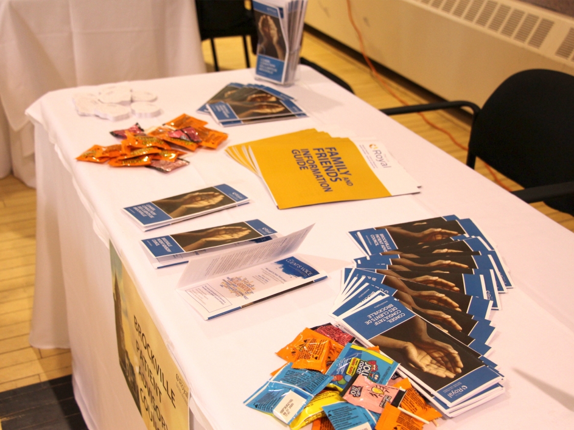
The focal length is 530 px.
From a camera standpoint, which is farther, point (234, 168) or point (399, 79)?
point (399, 79)

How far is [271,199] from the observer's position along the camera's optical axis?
1084 millimetres

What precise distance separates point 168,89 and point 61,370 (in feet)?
3.11

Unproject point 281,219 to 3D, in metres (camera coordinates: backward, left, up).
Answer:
(-1.03, 0.01, -0.01)

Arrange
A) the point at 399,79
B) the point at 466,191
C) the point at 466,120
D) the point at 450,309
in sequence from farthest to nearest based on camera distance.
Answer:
the point at 399,79 → the point at 466,120 → the point at 466,191 → the point at 450,309

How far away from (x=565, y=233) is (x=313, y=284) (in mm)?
543

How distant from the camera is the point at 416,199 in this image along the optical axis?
1132mm

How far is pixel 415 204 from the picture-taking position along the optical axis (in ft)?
3.65

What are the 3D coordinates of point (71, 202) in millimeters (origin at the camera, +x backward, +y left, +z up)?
(-1245, 510, 29)

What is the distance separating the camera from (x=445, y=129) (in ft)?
11.1

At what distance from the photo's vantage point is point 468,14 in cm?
322

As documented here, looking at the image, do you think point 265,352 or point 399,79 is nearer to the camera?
point 265,352

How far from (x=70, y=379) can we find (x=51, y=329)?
17cm

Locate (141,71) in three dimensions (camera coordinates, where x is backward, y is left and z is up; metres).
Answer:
(-2.42, 0.67, 0.66)

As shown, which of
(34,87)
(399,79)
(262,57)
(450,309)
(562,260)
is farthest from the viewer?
(399,79)

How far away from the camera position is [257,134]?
1342 millimetres

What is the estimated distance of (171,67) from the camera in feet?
8.23

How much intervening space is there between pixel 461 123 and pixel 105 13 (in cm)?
232

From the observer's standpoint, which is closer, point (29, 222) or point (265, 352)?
point (265, 352)

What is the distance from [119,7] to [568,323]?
2.09 metres

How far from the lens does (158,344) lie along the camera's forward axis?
2.64 ft

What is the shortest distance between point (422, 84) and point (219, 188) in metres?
2.98

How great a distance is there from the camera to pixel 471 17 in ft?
10.5
